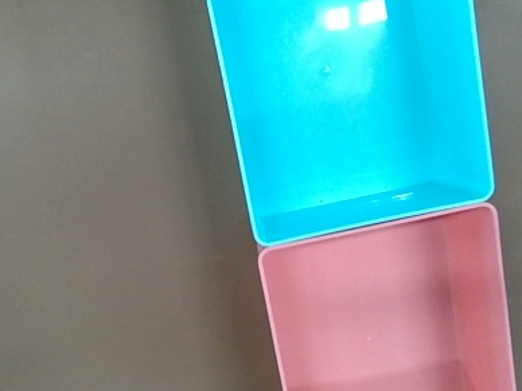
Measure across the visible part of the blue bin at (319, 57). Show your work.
True size ~ 25.3 cm
Edges: (223, 77), (474, 27)
Apparent size = sqrt((474 - 223)**2 + (77 - 27)**2) = 256 px
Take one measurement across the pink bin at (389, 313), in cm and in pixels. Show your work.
True size ~ 25.8 cm
Edges: (282, 384), (510, 342)
Apparent size = sqrt((510 - 282)**2 + (384 - 342)**2) = 232 px
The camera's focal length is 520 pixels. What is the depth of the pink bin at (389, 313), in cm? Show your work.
Depth = focal length * true size / apparent size = 520 * 25.8 / 232 = 57.8 cm
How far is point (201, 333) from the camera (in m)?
0.637
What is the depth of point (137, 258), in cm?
62.1
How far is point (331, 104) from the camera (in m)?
0.594
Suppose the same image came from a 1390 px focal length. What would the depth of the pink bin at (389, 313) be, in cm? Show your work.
Depth = focal length * true size / apparent size = 1390 * 25.8 / 232 = 154.6 cm
